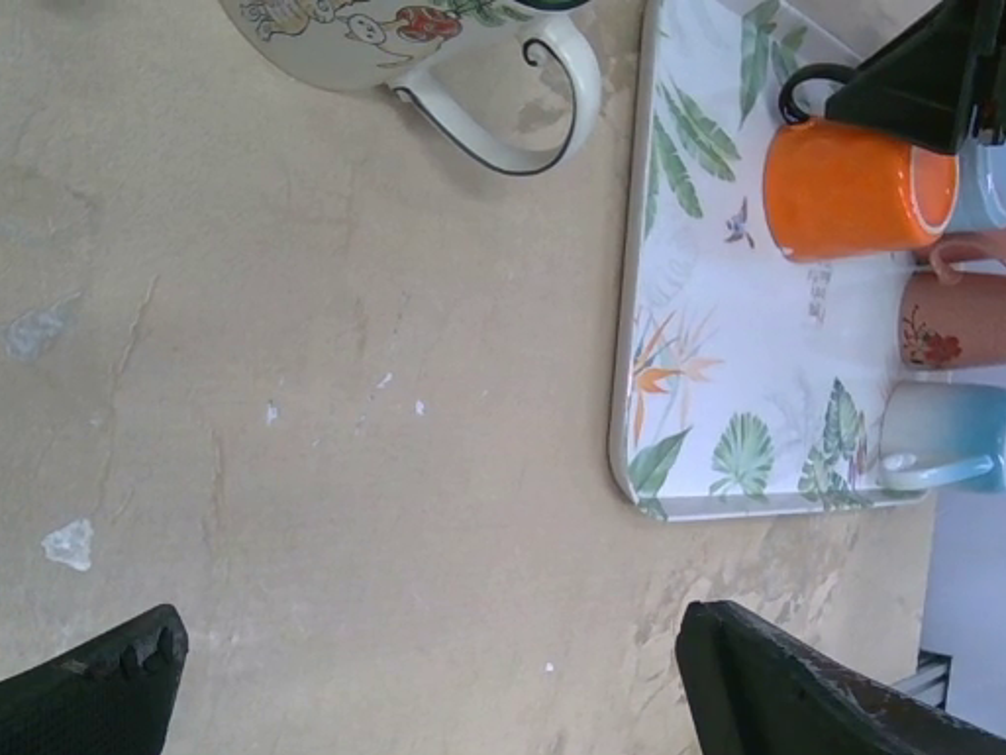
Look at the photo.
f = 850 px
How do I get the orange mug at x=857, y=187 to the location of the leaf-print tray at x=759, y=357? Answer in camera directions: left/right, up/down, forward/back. Left: 4.0 cm, down: 9.1 cm, forward: 5.4 cm.
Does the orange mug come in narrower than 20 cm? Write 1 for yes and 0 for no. 1
